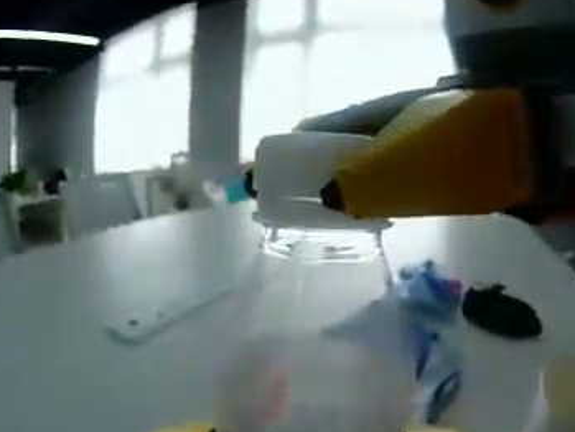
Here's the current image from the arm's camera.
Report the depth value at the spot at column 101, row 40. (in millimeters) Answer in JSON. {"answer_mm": 3698}
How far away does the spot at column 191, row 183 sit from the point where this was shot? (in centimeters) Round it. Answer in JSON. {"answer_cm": 184}
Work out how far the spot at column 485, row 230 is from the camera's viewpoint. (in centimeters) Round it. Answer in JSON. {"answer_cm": 99}
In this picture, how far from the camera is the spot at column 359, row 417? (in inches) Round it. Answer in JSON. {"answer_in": 3}
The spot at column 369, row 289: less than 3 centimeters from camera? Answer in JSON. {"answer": false}
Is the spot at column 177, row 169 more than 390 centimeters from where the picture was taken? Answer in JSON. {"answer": false}
